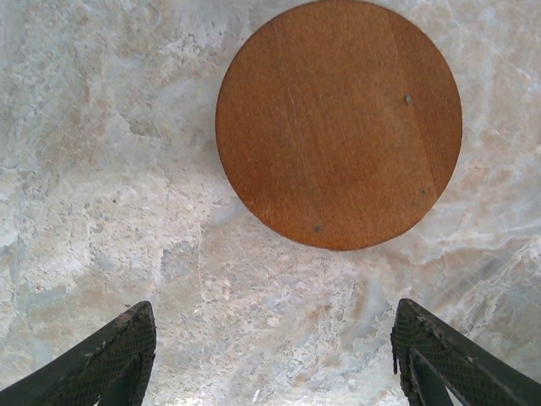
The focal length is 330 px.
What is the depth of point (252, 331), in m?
0.159
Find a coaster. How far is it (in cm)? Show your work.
Pixel: (338, 123)
Opposite edges: (215, 125), (461, 125)
Size in pixels = 461 − 215 = 246 px
Actual size ≈ 10.8 cm
Distance from the camera = focal length × actual size / size in pixels = 330 × 10.8 / 246 = 14.5 cm
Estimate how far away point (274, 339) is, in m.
0.159
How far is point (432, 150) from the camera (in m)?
0.145
